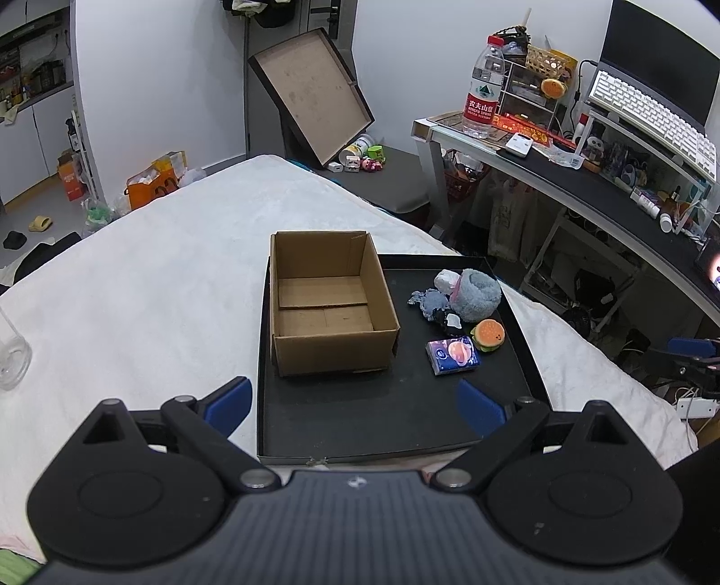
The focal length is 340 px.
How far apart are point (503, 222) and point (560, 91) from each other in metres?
0.413

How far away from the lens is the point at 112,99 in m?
1.019

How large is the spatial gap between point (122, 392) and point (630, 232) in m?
0.844

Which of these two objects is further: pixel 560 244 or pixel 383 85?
pixel 383 85

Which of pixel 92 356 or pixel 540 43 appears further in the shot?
pixel 540 43

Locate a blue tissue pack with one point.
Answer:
(452, 357)

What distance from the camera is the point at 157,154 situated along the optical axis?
136.9 cm

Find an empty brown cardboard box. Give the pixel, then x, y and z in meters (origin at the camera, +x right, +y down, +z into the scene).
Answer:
(326, 302), at (-0.045, 0.006, 0.530)

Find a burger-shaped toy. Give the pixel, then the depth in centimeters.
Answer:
(488,335), 49.2 centimeters

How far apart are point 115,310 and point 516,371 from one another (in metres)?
0.693

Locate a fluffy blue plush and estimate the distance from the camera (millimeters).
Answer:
[479, 295], 507 millimeters

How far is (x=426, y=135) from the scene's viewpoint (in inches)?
23.89

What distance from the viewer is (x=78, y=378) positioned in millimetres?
383

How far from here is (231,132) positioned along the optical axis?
1.649m

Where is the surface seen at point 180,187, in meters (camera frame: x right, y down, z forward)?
(-0.875, -0.556, 1.447)

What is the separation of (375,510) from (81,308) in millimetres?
678

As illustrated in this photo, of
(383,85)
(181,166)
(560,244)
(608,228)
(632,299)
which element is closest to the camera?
(608,228)

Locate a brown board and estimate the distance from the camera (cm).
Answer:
(311, 90), 88.7 cm

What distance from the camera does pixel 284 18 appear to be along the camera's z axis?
3.543 feet

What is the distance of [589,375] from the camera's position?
478mm

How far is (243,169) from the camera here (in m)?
0.856

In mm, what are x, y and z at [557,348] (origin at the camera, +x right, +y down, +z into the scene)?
(354, 88, 506)

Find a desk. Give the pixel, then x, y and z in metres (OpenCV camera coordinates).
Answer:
[585, 189], at (0.436, -0.206, 0.499)
